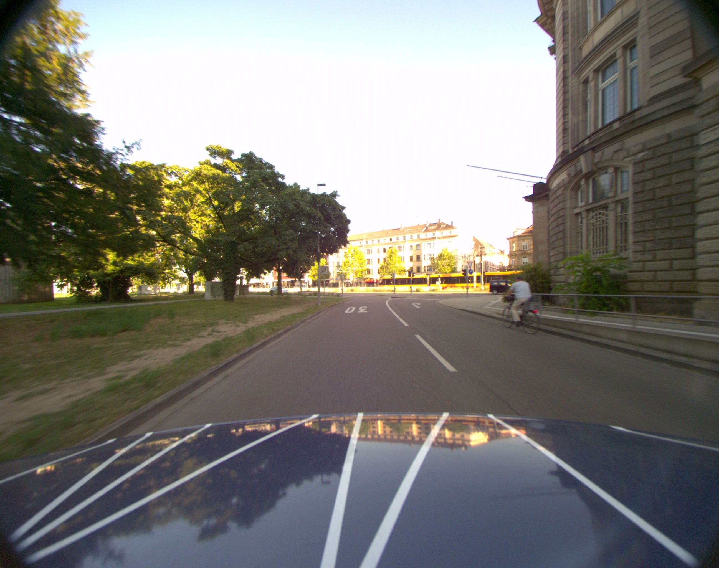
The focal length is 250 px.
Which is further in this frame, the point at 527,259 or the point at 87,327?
the point at 527,259

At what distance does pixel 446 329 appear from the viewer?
8.80 metres

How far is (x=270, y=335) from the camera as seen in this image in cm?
800

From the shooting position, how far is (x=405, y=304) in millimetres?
19356

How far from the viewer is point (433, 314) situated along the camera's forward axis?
1336 centimetres

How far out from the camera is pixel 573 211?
37.5 feet

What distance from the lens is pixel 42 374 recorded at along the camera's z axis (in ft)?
14.8

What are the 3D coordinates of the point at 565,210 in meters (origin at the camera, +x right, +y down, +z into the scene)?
(9.48, -3.56, 11.70)

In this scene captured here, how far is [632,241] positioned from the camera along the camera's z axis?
9071mm

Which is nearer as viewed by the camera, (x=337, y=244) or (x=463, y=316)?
(x=463, y=316)

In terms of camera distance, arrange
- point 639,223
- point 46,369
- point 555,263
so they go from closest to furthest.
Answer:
point 46,369, point 639,223, point 555,263

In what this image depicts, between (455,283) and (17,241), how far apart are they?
53.7 metres

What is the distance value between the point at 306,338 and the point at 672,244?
12.1m

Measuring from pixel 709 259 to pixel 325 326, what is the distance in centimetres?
1105

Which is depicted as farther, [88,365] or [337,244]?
[337,244]

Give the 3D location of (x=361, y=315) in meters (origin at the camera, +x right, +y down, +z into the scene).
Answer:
(0.04, 1.51, 13.35)

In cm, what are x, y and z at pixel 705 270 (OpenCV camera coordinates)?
(861, -41, 631)

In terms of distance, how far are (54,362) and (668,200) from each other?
675 inches

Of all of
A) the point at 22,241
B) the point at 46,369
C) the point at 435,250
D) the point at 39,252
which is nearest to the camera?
the point at 46,369

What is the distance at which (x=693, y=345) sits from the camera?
4588 millimetres

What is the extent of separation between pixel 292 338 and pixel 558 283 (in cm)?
1271

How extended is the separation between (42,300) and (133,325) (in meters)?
29.1

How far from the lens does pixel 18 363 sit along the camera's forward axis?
4.97 m
